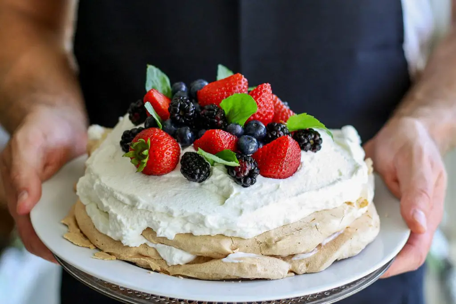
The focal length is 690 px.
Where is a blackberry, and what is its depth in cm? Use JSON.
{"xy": [244, 171], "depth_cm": 49.3}
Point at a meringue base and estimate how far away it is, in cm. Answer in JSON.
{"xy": [228, 255], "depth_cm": 48.3}
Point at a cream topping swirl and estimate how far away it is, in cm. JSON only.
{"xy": [218, 191], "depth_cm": 49.8}
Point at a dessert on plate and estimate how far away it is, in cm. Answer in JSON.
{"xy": [222, 184], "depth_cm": 49.9}
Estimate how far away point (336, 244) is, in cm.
50.3
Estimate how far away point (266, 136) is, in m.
0.528
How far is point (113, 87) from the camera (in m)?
0.705
